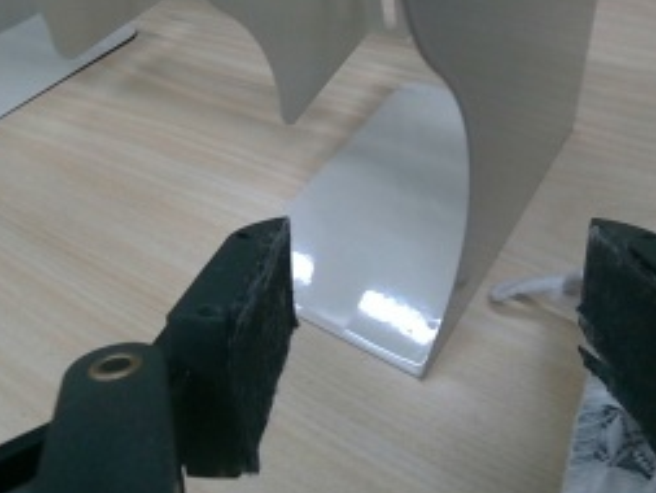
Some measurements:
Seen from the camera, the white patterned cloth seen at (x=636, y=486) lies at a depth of 104 mm.
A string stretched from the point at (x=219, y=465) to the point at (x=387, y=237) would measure 146 mm.
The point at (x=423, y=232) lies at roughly 212 mm from the camera.
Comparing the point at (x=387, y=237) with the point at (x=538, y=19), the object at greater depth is the point at (x=387, y=237).
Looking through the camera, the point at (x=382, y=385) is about 176 mm away.
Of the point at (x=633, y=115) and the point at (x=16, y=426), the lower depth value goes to the point at (x=16, y=426).
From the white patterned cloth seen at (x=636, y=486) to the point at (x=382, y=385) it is 83 mm.
